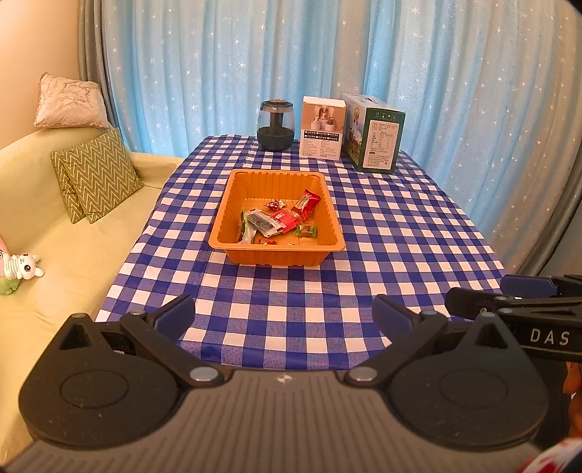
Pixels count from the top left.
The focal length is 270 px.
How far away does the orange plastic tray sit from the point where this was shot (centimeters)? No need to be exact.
63
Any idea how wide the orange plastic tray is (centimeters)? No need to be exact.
21
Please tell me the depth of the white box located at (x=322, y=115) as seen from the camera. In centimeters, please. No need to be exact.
77
